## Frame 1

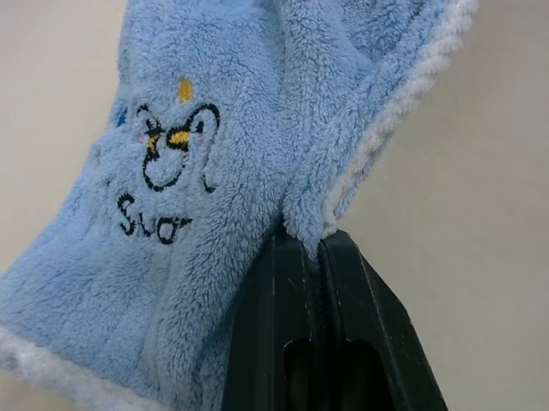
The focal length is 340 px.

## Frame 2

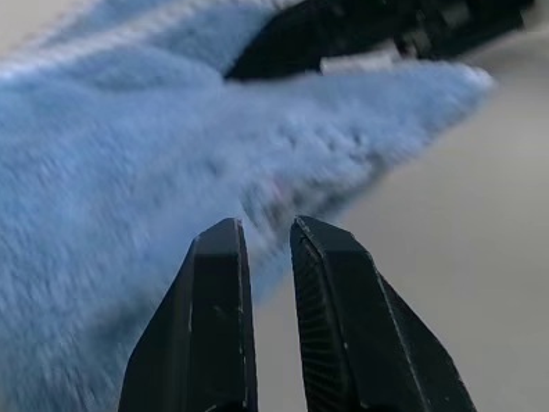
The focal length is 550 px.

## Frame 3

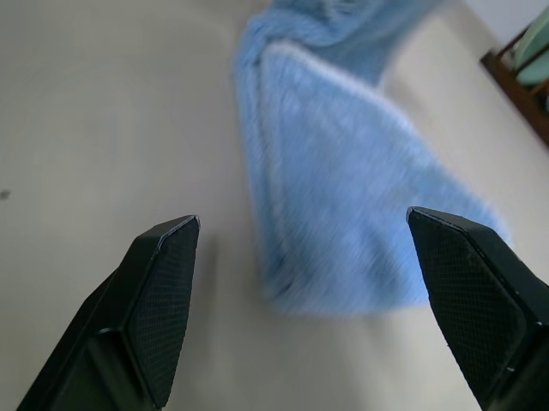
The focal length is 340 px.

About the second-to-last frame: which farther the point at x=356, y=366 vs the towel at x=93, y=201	The towel at x=93, y=201
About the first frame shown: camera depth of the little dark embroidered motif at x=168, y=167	10.7 cm
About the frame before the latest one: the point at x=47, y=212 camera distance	13.0 cm
